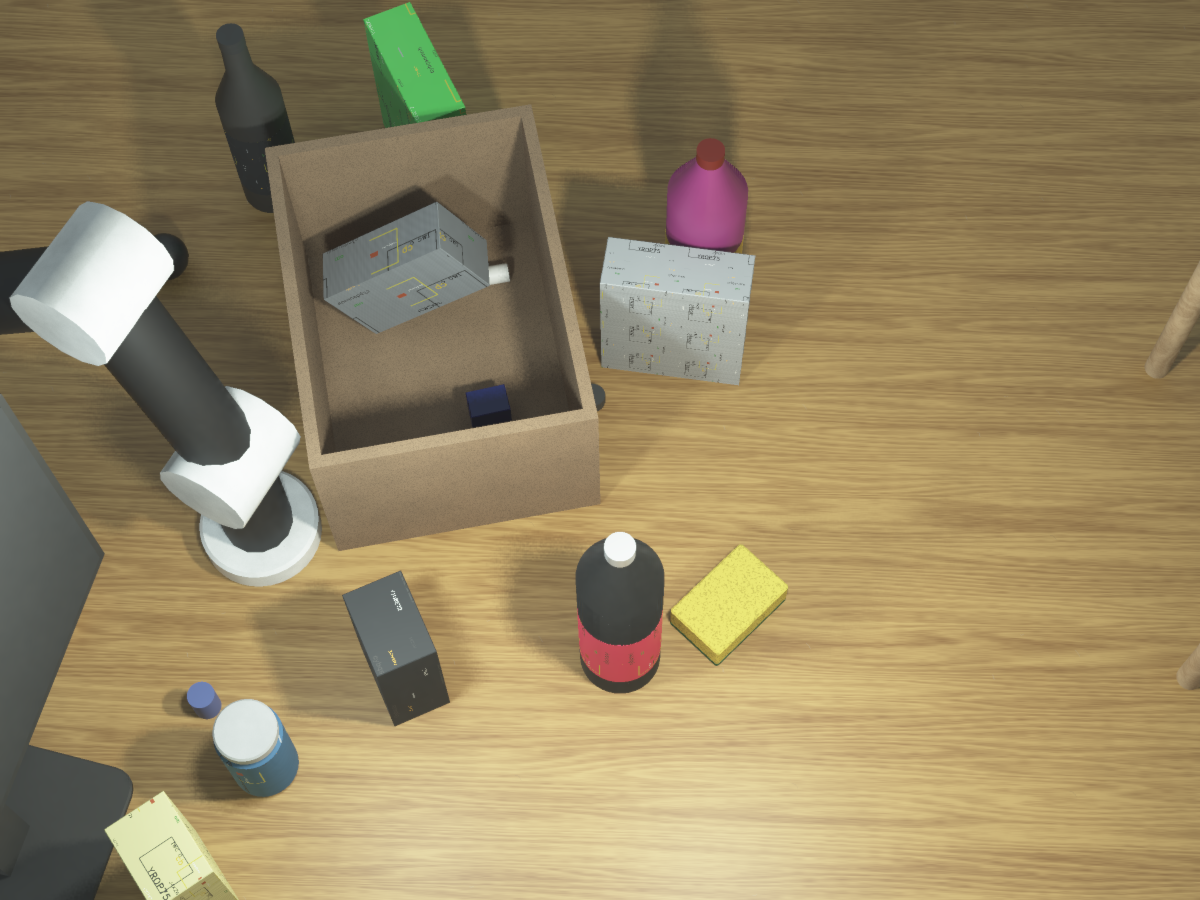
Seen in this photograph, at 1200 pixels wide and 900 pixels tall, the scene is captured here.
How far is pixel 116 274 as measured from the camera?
5.522 ft

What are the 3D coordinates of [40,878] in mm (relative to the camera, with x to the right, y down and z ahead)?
(-581, 445, 1969)

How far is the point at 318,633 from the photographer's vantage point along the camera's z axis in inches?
82.36

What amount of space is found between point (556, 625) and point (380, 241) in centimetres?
47.9

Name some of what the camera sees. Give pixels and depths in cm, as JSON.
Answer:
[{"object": "jar", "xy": [255, 747], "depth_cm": 190.2}, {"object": "box", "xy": [397, 647], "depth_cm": 190.7}]

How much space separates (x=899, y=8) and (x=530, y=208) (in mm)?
582

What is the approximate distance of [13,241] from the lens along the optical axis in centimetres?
231.3

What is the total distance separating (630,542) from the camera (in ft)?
5.90

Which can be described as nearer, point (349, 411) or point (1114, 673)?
point (1114, 673)

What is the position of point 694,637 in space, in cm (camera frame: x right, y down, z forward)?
(10.2, 20.3, 205.6)

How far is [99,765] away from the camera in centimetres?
202.0

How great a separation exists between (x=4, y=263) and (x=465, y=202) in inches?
25.90

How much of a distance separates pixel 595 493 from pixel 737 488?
16.6 cm

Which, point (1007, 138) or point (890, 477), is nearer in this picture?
point (890, 477)

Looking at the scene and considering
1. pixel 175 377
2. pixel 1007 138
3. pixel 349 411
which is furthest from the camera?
pixel 1007 138

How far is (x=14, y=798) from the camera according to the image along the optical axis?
200.6cm

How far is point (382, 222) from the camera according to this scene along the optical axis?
7.406ft

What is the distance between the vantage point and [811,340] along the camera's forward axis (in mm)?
2243
